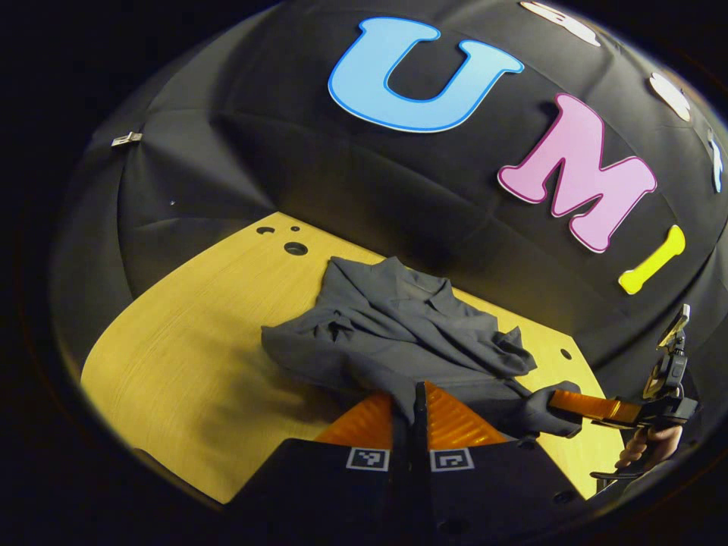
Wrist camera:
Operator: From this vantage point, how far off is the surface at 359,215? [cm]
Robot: 54.6 cm.
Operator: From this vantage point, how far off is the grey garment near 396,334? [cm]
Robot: 36.6 cm.
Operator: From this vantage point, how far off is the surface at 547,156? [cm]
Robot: 29.6 cm.
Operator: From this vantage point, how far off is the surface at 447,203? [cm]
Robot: 44.0 cm.
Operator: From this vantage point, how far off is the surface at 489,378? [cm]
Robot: 33.0 cm.
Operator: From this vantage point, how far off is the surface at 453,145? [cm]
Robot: 35.3 cm.
